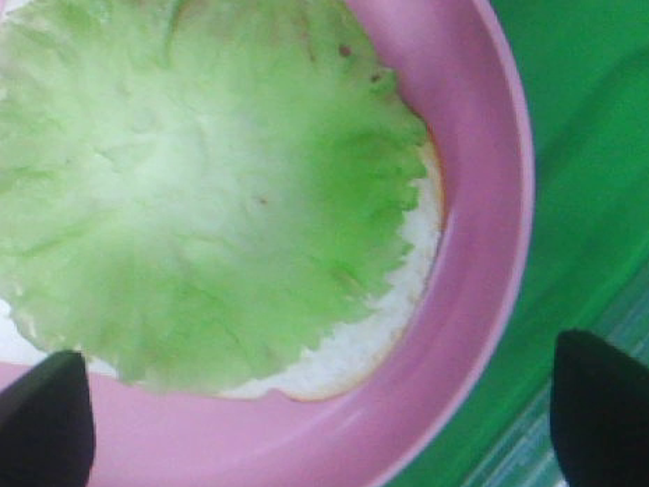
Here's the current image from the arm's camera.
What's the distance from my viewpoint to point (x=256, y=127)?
18.3 cm
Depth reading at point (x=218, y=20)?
17.4 cm
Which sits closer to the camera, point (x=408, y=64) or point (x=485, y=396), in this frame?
Point (x=408, y=64)
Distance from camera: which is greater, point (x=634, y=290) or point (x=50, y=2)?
Point (x=634, y=290)
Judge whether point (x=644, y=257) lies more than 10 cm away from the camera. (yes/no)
Yes
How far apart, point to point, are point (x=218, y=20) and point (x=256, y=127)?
2.9 cm
